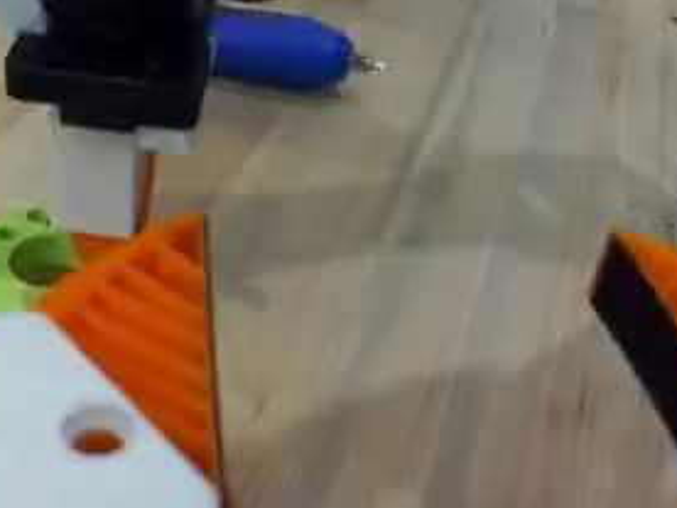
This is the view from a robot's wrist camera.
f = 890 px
Q: Of the two, point (322, 347) and point (469, 150), which one is farther back? Answer in a sentence.
A: Point (469, 150) sits farther back.
Q: If I'm looking through this camera, how far away is point (202, 413), in cm? Tell me briefly.
A: Somewhere near 16 centimetres.
Q: Guess how far point (555, 364) is from the lens. Answer in cm. Tell me briefly.
A: Approximately 43 centimetres.
Q: Which has the larger distance to the camera, point (275, 342) or point (136, 393)? Answer in a sentence.
A: Point (275, 342) is farther.
Q: Does point (486, 283) sit beyond the 20 centimetres mark from the camera? Write 1 for yes and 0 for no.
A: 1
Q: Judging from the image, how far is point (486, 283) from point (469, 150), in cm? Tell me briefly.
A: Straight line: 13 centimetres.
Q: Let me check the distance from point (322, 347) to point (136, 393). Answer in cm. Tell me briefly.
A: Close to 26 centimetres.
